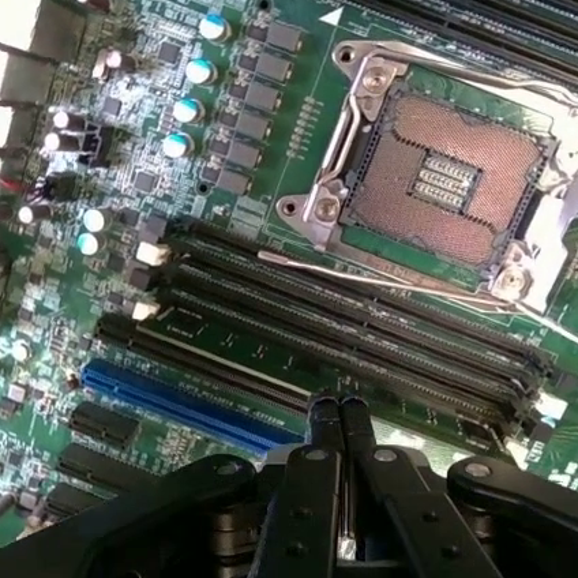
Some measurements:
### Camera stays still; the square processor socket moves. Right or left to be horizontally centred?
Left

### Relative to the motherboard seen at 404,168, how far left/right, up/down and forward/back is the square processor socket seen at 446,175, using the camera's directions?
1.5 cm right; 0.2 cm down; 0.2 cm forward

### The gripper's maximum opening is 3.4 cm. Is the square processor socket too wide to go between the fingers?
Yes

